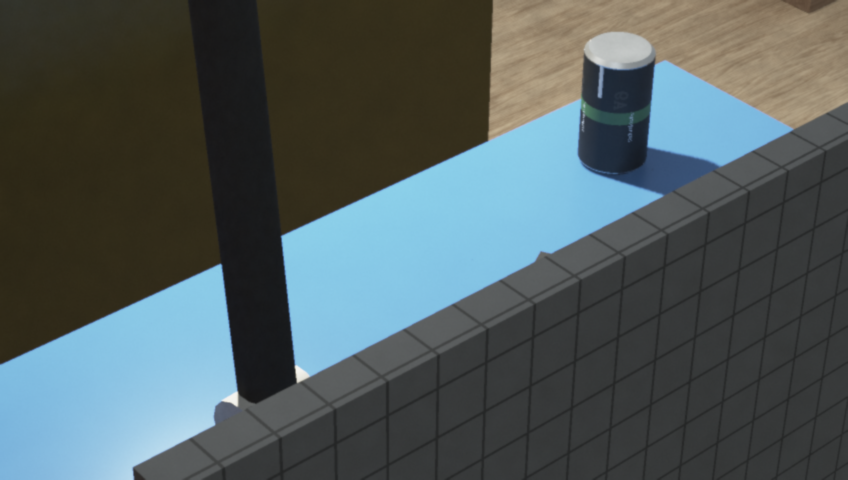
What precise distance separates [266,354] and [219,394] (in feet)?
0.823

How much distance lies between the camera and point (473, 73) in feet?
7.509

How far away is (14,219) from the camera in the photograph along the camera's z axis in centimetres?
193.3

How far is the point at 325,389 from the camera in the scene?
0.704 metres

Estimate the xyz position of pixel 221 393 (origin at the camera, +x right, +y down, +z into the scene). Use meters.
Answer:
(-0.164, 0.124, 1.600)

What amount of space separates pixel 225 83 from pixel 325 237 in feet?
1.777

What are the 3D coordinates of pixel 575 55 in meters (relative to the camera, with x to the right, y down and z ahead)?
(0.295, -0.359, 3.849)

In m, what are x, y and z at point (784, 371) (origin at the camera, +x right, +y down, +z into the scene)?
(0.164, 0.060, 0.901)

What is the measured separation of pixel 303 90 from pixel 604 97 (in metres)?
0.420

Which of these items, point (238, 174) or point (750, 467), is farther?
point (238, 174)

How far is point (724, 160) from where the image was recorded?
189.2cm

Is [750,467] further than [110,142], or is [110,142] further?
[110,142]

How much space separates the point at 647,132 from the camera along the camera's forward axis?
186.1 centimetres

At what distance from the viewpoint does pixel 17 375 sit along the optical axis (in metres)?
1.616

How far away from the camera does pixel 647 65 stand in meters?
1.807

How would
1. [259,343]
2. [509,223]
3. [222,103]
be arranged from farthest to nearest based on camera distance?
[509,223] > [259,343] > [222,103]

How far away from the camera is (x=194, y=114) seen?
202.8 centimetres

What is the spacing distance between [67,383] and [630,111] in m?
0.578

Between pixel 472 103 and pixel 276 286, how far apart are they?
1.005 m

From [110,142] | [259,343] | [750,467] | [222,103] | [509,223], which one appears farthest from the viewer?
[110,142]

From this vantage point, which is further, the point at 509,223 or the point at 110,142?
the point at 110,142

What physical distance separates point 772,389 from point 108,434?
0.778 metres

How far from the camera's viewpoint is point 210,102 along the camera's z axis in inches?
49.67
